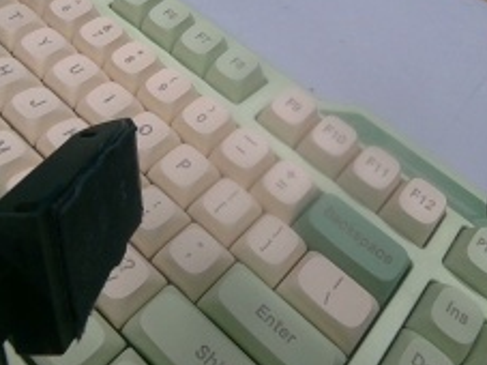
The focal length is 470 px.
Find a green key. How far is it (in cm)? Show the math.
Pixel: (337, 232)
Opposite edges: (307, 210), (398, 279)
Apparent size = √((398 - 307)² + (279 - 210)²) = 114 px
True size ≈ 3.4 cm
Distance = focal length × true size / apparent size = 470 × 3.4 / 114 = 14.0 cm
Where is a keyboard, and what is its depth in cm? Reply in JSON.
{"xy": [320, 271], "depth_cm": 13.9}
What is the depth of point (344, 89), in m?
0.25
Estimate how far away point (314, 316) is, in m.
0.13
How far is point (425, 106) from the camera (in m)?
0.26
